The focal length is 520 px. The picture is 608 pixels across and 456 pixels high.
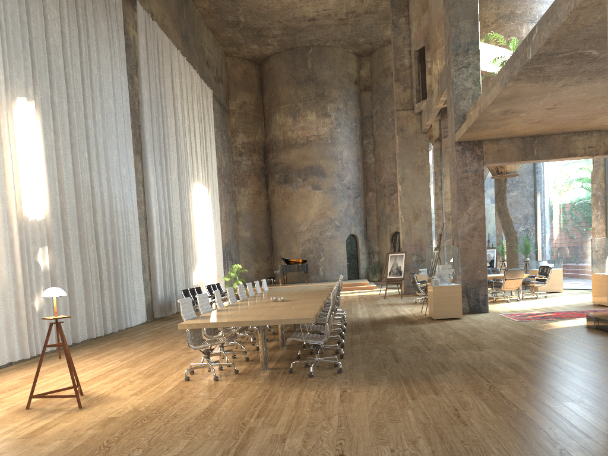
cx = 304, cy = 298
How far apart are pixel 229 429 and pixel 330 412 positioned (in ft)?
3.09

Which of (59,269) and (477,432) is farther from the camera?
(59,269)

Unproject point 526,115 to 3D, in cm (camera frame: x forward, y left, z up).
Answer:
(964, -411, 338)

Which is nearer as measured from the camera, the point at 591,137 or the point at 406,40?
the point at 591,137

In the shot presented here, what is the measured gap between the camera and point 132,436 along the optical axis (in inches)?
175

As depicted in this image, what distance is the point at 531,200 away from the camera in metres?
17.7

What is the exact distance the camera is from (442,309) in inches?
433

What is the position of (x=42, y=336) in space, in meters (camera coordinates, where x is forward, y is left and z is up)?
(9.06, 4.54, -0.66)

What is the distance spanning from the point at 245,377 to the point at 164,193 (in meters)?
10.3

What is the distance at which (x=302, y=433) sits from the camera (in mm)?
4273

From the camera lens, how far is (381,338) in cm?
906

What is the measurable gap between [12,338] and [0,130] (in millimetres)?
3304

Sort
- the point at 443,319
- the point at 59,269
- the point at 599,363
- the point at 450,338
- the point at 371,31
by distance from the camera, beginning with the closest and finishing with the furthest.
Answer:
the point at 599,363, the point at 450,338, the point at 59,269, the point at 443,319, the point at 371,31

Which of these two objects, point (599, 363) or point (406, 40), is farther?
point (406, 40)

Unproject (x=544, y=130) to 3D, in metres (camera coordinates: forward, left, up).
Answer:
(10.94, -5.03, 3.53)

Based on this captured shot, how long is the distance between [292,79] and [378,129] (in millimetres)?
4864

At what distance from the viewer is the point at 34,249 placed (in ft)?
29.4

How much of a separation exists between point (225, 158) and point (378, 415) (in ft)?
69.9

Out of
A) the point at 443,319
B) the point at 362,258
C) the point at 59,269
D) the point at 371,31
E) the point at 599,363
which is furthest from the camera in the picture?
the point at 362,258

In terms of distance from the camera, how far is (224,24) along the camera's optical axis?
2205 centimetres

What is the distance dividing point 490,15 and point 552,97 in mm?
7011

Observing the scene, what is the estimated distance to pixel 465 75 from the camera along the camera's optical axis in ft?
37.7

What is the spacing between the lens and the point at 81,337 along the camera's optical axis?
10336 millimetres
